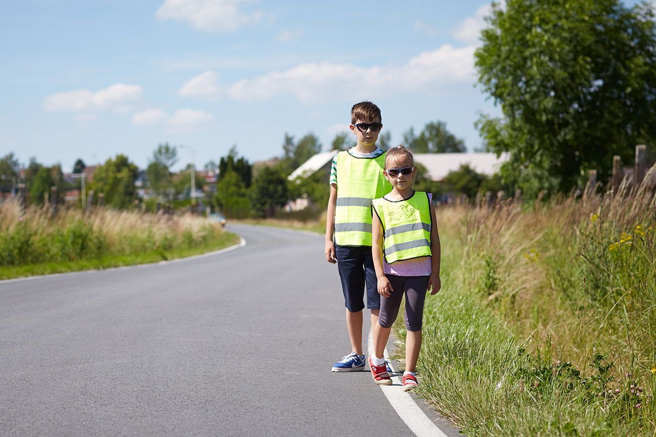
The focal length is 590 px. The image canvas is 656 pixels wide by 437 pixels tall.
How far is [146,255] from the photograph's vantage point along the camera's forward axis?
1716cm

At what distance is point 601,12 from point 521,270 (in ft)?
75.5

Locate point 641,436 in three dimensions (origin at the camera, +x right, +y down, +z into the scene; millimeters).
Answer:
(1671, 1163, 3135)

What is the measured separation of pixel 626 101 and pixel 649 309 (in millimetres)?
25386

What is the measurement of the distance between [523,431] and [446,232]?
1431 centimetres

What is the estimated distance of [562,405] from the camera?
3336mm

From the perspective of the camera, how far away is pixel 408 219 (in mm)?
4070

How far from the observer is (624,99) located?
2675 cm

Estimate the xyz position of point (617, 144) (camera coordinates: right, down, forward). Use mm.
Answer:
(13370, -3422, 27219)

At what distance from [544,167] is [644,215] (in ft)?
73.1

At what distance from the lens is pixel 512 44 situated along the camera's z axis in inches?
1045

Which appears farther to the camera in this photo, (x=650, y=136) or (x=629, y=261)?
(x=650, y=136)

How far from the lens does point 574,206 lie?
8.66m

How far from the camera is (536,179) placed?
2767 cm

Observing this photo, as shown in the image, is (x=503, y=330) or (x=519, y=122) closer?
(x=503, y=330)

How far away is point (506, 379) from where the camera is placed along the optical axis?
12.2 feet

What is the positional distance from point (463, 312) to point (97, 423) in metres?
3.78

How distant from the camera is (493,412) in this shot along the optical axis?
3334 mm

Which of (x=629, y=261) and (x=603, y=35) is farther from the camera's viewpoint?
(x=603, y=35)

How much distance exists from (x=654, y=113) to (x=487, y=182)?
3287cm

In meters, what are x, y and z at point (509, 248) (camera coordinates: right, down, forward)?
(2.59, 0.44, 8.41)

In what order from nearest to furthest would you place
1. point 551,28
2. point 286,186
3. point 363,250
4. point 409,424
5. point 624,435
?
point 624,435, point 409,424, point 363,250, point 551,28, point 286,186

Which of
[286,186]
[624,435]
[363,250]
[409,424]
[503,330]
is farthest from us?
[286,186]
